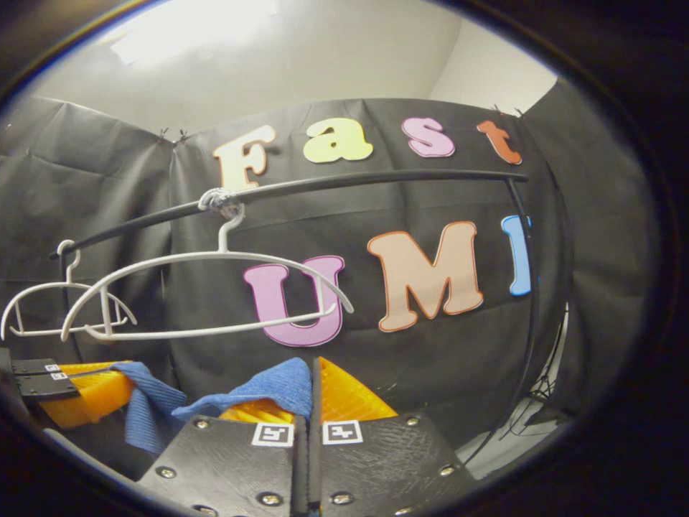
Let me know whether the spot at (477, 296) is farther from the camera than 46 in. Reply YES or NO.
NO
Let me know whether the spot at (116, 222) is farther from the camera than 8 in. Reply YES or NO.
YES
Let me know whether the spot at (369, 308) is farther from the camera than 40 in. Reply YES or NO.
NO
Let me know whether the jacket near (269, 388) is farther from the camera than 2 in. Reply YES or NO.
YES
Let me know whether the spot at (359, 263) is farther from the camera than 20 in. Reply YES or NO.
YES
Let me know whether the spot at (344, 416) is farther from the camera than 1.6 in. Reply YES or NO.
YES
